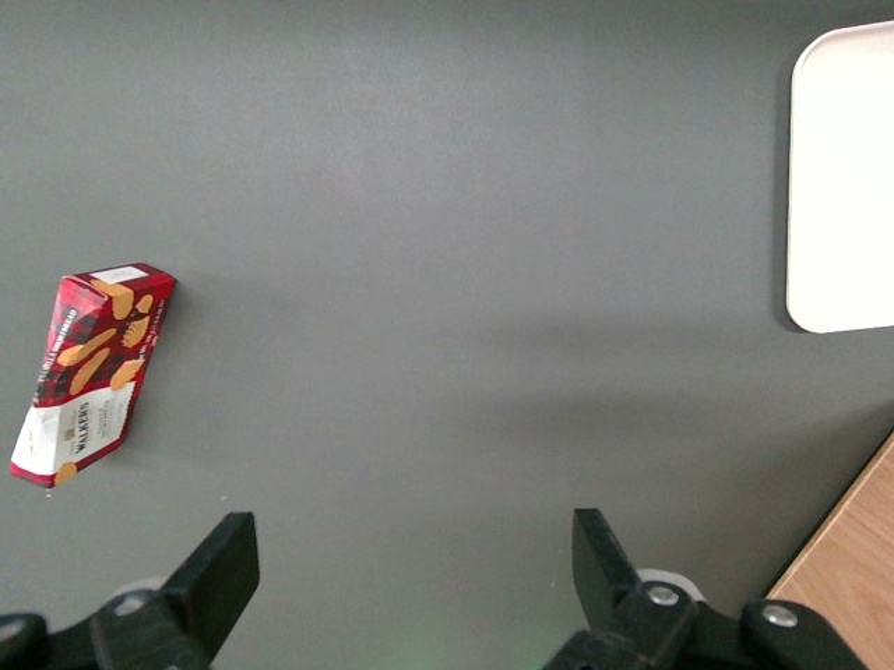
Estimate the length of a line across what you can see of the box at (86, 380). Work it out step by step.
Physical size ≈ 22.0 cm
Endpoints: (53, 485), (123, 266)
Apparent size = √((123 - 53)² + (485 - 266)²) = 230 px
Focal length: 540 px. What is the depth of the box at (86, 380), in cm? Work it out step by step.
Distance = focal length · physical size / apparent size = 540 · 22.0 / 230 = 51.7 cm
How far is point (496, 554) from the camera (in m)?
0.619
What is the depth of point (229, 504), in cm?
62.1
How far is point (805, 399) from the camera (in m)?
0.550
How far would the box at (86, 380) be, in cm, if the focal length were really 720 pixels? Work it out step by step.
Distance = focal length · physical size / apparent size = 720 · 22.0 / 230 = 68.9 cm
